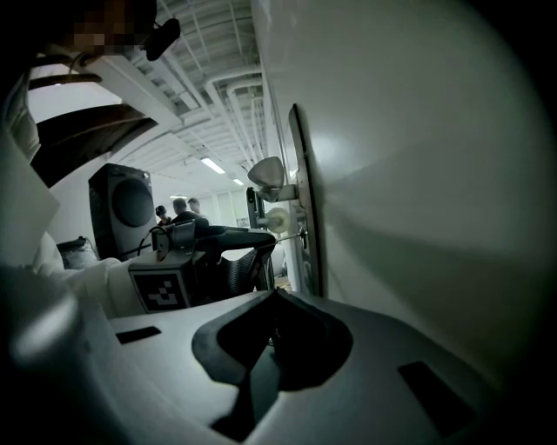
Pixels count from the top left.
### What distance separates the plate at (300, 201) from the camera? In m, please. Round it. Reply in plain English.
It's 0.18 m away.

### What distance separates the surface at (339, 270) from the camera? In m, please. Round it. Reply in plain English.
It's 0.13 m away.

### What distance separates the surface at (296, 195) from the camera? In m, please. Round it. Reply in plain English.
It's 0.20 m away.

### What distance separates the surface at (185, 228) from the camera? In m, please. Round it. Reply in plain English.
It's 0.15 m away.

